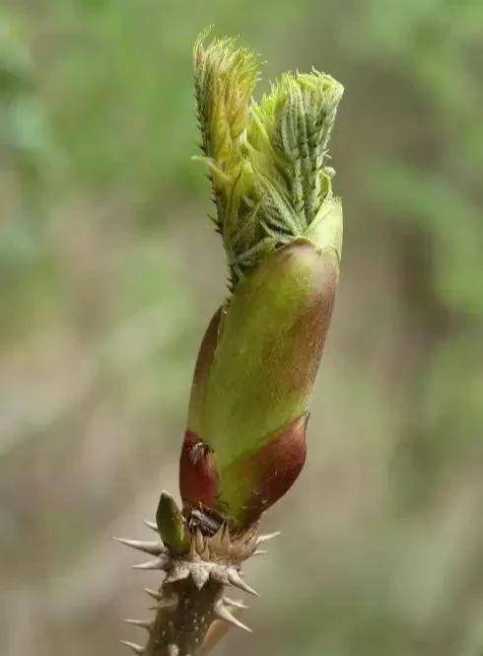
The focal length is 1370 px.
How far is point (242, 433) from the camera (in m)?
0.239
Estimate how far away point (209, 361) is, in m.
0.241
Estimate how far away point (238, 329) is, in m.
0.233
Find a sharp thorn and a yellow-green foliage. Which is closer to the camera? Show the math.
Sharp thorn: pixel (143, 546), depth ≈ 25.5 cm
Yellow-green foliage: pixel (263, 150), depth ≈ 22.8 cm
Comparison: 22.8 < 25.5
Answer: yellow-green foliage
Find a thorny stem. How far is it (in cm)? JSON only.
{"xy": [184, 621], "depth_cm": 25.2}
